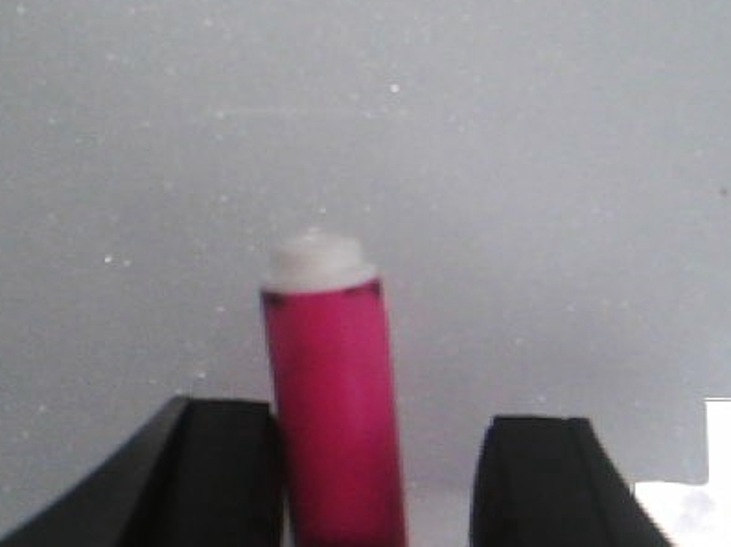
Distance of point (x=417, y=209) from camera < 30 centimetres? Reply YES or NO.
YES
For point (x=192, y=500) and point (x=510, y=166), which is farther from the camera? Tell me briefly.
Point (x=510, y=166) sits farther back.
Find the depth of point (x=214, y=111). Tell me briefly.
I'd say 12.2 centimetres.
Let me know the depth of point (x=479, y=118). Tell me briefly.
Point (x=479, y=118) sits about 12.3 centimetres away.
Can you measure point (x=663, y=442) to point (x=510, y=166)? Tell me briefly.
My estimate is 4.5 centimetres.
